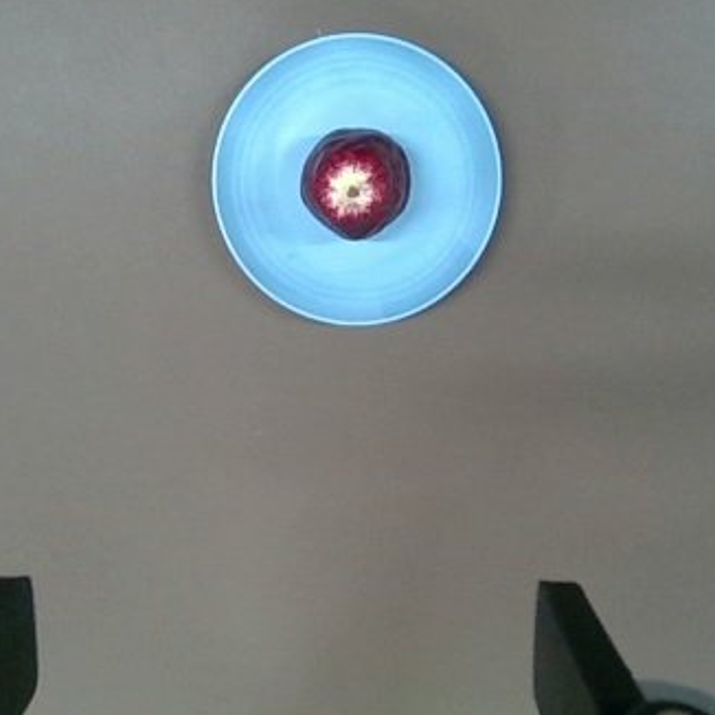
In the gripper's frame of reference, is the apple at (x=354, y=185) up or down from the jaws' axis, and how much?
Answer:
The gripper should go 0.107 metres up.
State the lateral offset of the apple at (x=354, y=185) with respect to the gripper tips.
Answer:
That's 0.019 metres to the right.
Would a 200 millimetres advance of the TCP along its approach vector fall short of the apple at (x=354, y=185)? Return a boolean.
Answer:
True
